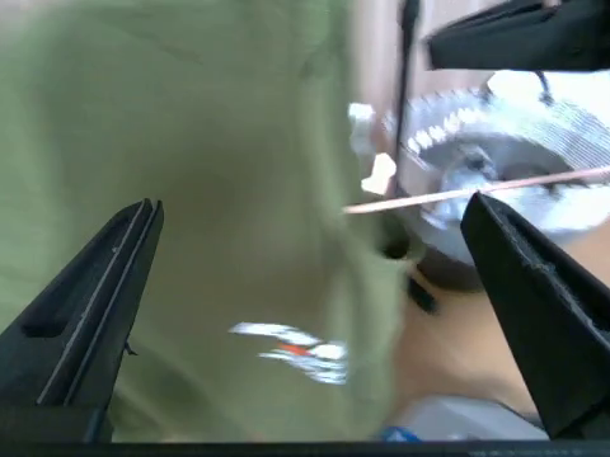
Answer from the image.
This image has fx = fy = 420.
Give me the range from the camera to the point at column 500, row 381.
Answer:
43.0 inches
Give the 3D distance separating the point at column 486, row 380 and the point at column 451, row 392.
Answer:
3.8 inches
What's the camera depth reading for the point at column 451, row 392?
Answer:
42.7 inches
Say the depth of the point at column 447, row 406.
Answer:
40.7 inches
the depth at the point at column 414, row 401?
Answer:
42.3 inches
